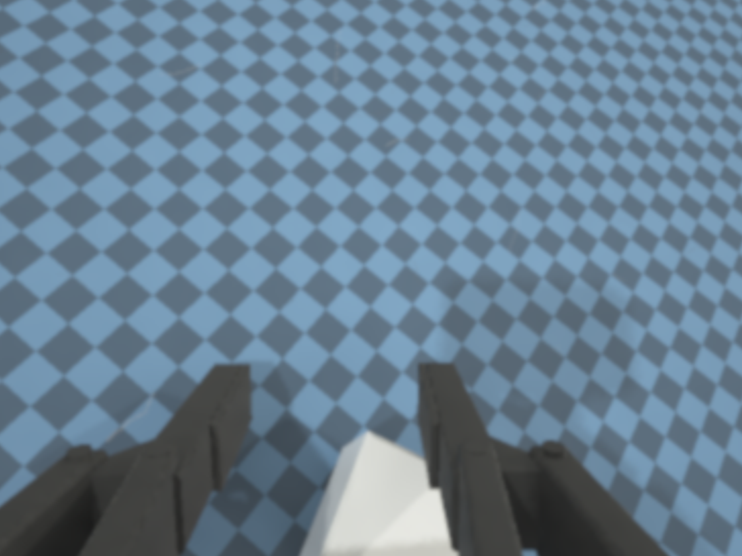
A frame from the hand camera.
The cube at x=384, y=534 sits 42 mm from the gripper's fingertips.
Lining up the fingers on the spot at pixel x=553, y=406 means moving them 72 mm right and 19 mm down.
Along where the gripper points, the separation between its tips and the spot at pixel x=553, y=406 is 28 mm.
